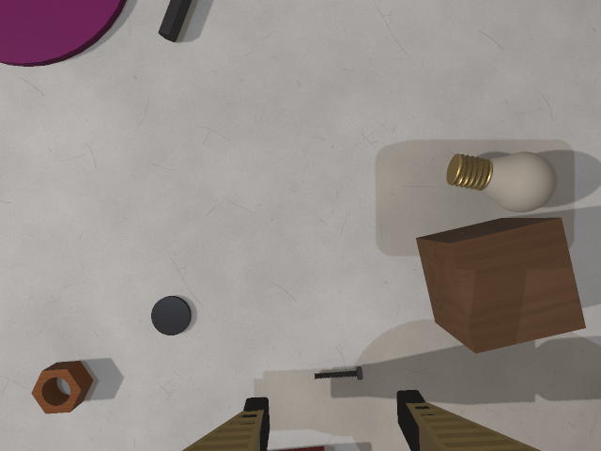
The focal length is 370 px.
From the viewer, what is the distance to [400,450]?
0.576 feet

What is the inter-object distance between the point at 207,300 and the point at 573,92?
19.5 centimetres

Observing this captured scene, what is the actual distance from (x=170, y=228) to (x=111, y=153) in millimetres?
44

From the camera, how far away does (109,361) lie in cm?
17.5

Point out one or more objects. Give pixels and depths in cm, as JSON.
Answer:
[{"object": "cube", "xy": [501, 282], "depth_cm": 13.3}, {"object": "coin", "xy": [171, 315], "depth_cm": 17.3}, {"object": "nut", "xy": [52, 391], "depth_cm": 17.1}, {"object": "bolt", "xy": [342, 374], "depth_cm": 17.1}, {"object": "bulb", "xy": [507, 178], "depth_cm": 15.1}]

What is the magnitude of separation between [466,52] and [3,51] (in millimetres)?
211

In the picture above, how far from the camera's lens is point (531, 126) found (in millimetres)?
173

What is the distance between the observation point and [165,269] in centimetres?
17.4

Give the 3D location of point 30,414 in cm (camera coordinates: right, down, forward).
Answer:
(-12.7, 8.9, 17.6)

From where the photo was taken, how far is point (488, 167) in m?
0.155

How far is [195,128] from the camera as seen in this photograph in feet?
0.569

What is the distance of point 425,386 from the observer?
175 mm

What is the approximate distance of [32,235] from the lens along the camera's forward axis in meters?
0.174

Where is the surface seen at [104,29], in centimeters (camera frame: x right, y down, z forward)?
(-8.9, -8.9, 17.1)

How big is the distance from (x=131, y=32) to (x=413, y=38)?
13.0 cm
